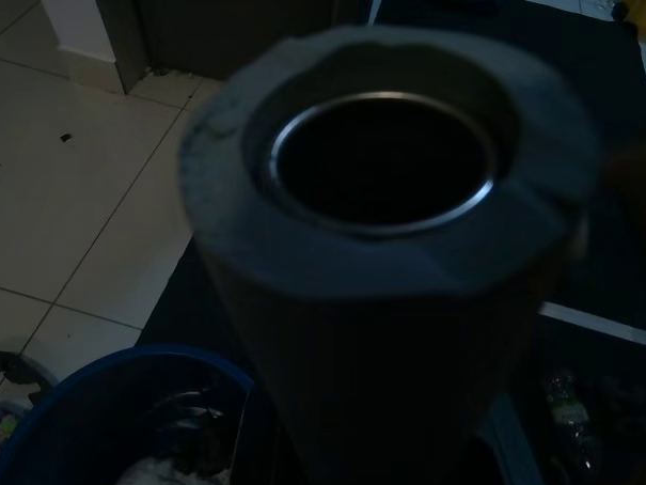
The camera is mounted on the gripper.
Question: Who's closer to the camera, the spot at (160, 11) or the spot at (159, 463)?
Answer: The spot at (159, 463).

Question: Who's closer to the camera, the spot at (498, 294) or the spot at (509, 450)?
Answer: The spot at (498, 294).

Question: Who's closer to the camera, the spot at (136, 98) or the spot at (31, 287)?
Answer: The spot at (31, 287).

Question: Estimate how far from the lens the spot at (558, 382) is.
Answer: 81.5 cm.

Question: distance from the spot at (136, 98) to the spot at (558, 382)?
Answer: 114.2 cm.

